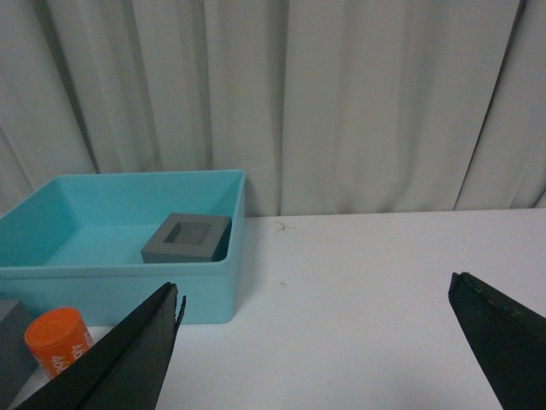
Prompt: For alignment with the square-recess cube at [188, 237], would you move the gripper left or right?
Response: left

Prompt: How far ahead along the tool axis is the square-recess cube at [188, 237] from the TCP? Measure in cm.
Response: 30.1

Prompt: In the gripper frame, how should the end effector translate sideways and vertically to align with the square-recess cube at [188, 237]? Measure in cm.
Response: left by 12.3 / down by 19.2

